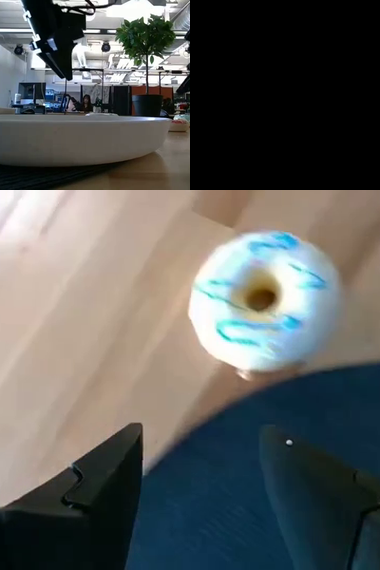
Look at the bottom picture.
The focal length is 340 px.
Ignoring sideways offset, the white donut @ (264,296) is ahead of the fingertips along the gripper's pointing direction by 4.4 in.
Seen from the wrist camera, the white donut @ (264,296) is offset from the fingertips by 1.6 in to the right.
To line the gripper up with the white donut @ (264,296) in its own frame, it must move 1.4 in up.
